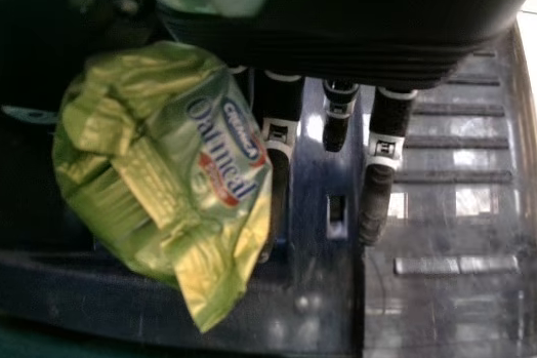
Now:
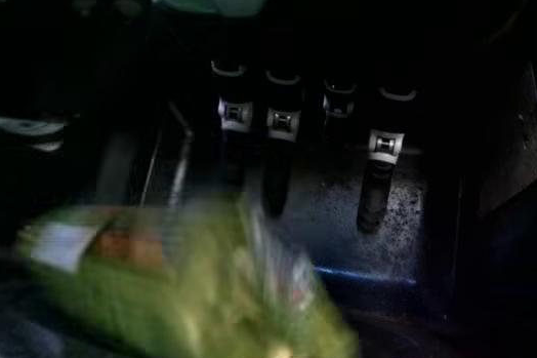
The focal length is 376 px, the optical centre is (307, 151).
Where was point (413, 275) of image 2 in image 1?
[284, 239]
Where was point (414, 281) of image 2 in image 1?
[285, 243]
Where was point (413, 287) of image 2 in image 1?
[284, 247]
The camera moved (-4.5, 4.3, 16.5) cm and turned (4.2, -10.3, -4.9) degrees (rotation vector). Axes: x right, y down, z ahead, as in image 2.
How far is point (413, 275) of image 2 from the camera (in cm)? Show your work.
Same point in image 1: (284, 239)
Lens distortion: too large to triangulate
Depth by eye ≈ 29.5 cm
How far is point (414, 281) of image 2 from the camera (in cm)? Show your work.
Same point in image 1: (285, 243)
Lens distortion: too large to triangulate
Depth by eye ≈ 29.3 cm
